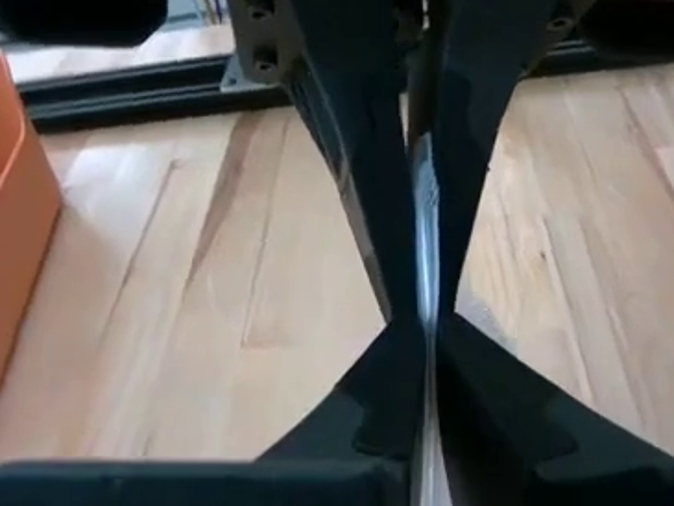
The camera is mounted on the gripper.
**Question:** Which is the more distant of point (144,115) and point (551,119)?
**Answer:** Point (144,115), it's more distant.

**Question:** Is point (444,346) in excess of 5 centimeters from the lens? (Y/N)
**Answer:** Y

**Question:** Is point (67,385) more remote from the camera than point (137,501)? (Y/N)
**Answer:** Y

**Question:** Measure how far point (137,501) and point (144,115) are from each other.
**Answer:** Straight line: 55.5 centimeters.

**Question:** Could you tell me how far apart point (551,119) and point (322,74) really are?
**Answer:** About 38.6 centimeters.

